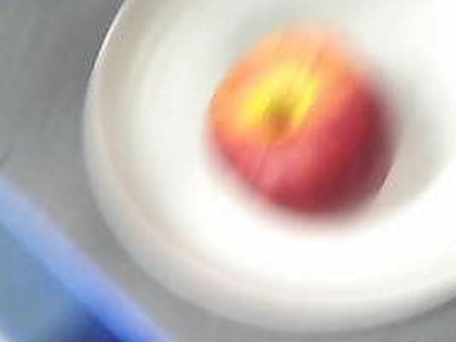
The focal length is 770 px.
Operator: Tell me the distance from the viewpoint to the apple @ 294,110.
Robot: Roughly 26.8cm.
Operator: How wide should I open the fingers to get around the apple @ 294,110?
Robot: Maybe 5.4cm.
